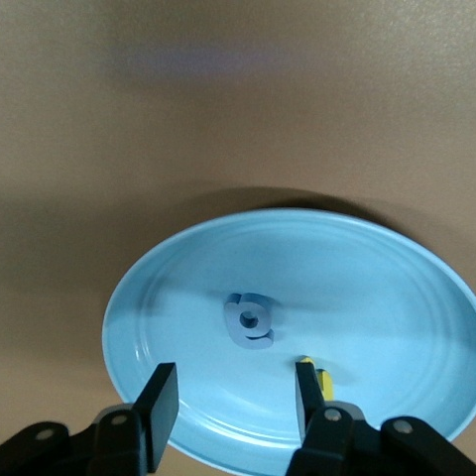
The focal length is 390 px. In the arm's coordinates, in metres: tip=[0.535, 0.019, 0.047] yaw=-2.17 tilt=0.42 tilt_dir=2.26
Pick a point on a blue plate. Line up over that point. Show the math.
Blue plate: pixel (378, 288)
Going straight down, the gripper lands at: (249, 315)
Offset right in the image: about 0.065 m
Offset up in the image: about 0.019 m
Image right, in the arm's axes = (cos(yaw), sin(yaw)) = (cos(-2.17), sin(-2.17)) = (-0.564, -0.826)
Image up, in the arm's axes = (-sin(yaw), cos(yaw)) = (0.826, -0.564)
Move = offset right * image right + offset up * image up = 0.065 * (-0.564, -0.826) + 0.019 * (0.826, -0.564) = (-0.021, -0.064) m
Goal = tip + move = (0.535, 0.019) + (-0.021, -0.064) = (0.514, -0.045) m
Length of the move = sqrt((-0.021)^2 + (-0.064)^2) = 0.067 m
Lined up to begin with (within 0.02 m)? 0.067 >= 0.02, so no
